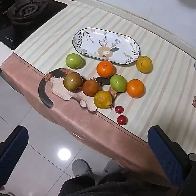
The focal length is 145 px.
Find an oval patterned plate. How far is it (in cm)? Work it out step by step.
Position in the image: (105, 45)
Endpoints: (73, 37), (140, 54)
Size in pixels = √((140 - 73)² + (54 - 37)²) = 69 px
Real size ≈ 28.6 cm
Depth = focal length × real size / size in pixels = 145 × 28.6 / 69 = 60.1 cm
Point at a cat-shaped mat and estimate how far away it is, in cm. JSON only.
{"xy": [58, 86], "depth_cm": 51.9}
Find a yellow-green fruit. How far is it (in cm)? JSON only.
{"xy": [102, 99], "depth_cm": 44.2}
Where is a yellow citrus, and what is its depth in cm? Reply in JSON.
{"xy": [144, 64], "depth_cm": 49.5}
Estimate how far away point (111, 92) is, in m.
0.505
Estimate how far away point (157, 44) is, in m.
0.608
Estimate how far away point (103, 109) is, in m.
0.478
